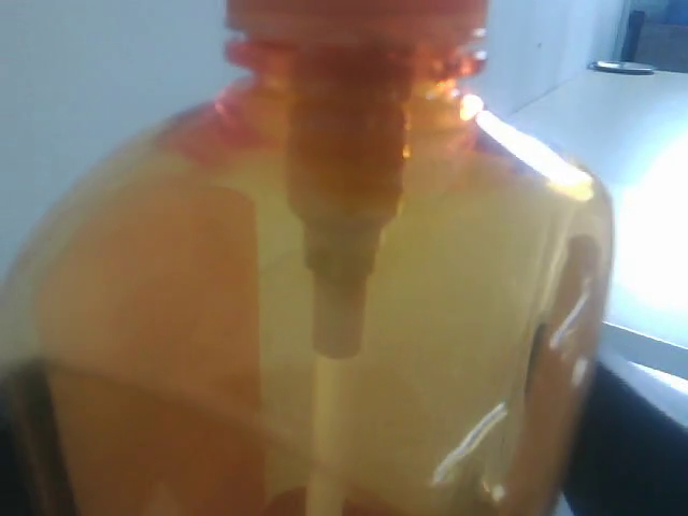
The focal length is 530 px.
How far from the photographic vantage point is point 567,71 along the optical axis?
1.289 metres

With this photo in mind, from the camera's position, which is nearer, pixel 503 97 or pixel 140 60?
pixel 140 60

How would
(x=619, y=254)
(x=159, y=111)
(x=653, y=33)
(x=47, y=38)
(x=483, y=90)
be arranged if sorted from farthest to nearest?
(x=653, y=33), (x=483, y=90), (x=619, y=254), (x=159, y=111), (x=47, y=38)

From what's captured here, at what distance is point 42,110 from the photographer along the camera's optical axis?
0.864 feet

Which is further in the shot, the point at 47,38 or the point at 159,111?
the point at 159,111

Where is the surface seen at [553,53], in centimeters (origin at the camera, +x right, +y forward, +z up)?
(44.7, 113.0, 38.3)

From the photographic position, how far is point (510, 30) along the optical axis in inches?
34.13

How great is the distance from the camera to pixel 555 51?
3.751 ft

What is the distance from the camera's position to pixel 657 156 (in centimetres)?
76.4

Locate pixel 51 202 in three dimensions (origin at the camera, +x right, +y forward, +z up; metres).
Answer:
(-0.152, 0.280, 0.017)

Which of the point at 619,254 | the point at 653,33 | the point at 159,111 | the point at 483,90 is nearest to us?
the point at 159,111

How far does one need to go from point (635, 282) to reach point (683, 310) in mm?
45

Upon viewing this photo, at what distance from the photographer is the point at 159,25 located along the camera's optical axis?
0.306m

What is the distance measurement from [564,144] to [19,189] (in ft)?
2.477

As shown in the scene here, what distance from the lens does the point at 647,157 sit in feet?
2.489

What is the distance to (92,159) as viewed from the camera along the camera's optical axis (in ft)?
0.960

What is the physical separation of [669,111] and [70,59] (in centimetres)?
109.7

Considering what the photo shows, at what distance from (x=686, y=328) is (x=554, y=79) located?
3.095ft

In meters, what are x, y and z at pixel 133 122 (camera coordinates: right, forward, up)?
(-0.120, 0.308, 0.065)

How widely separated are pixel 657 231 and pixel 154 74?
0.486 meters

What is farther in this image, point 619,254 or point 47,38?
point 619,254

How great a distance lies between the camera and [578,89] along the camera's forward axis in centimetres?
124.1

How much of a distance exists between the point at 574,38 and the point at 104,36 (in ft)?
4.092
